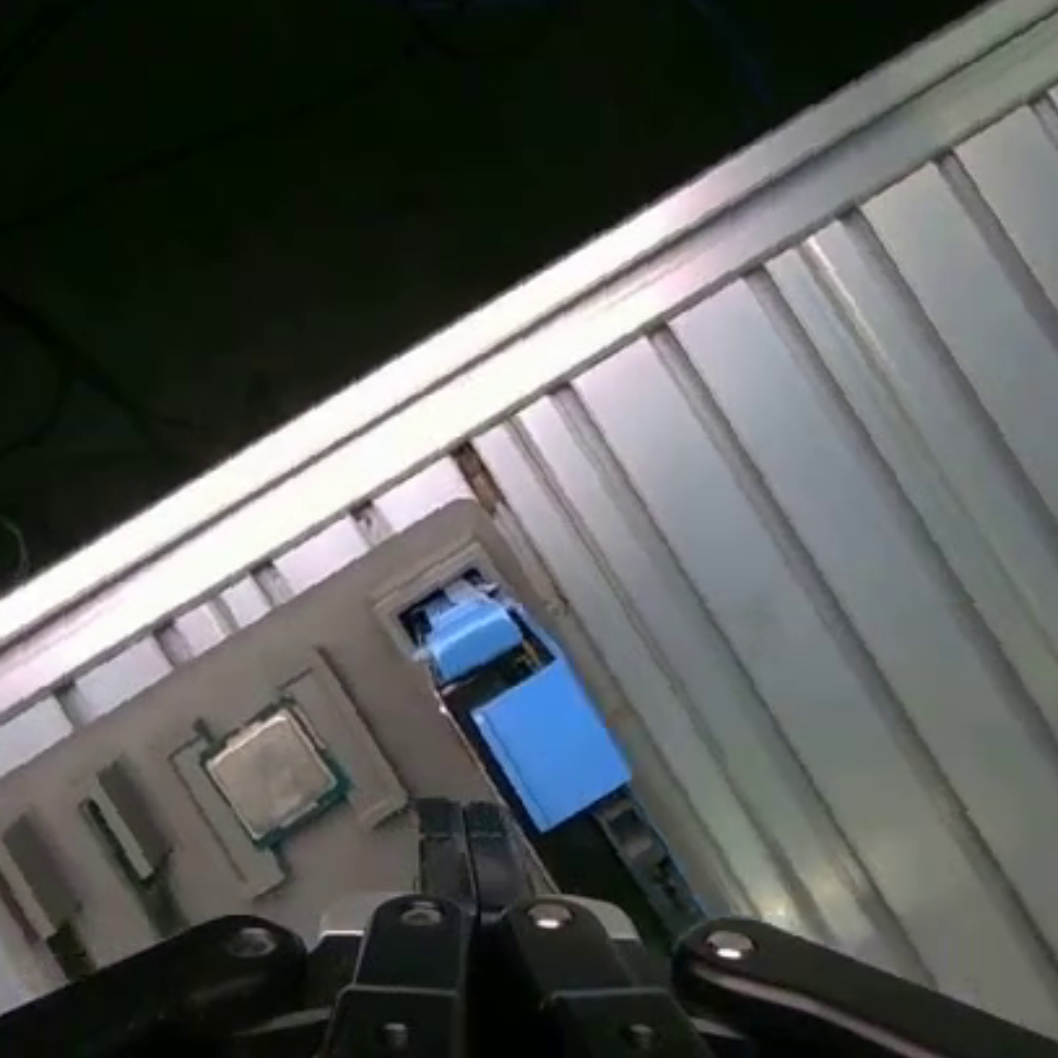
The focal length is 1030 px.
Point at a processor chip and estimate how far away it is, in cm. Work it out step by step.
Pixel: (274, 775)
Opposite edges: (241, 728), (301, 816)
Span in pixels = √((301 − 241)² + (816 − 728)²) = 107 px
Real span ≈ 3.4 cm
Distance from the camera = focal length × real span ÷ span in pixels = 1030 × 3.4 ÷ 107 = 32.7 cm
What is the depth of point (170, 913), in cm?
33.0
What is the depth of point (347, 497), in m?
0.353
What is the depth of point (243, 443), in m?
1.166
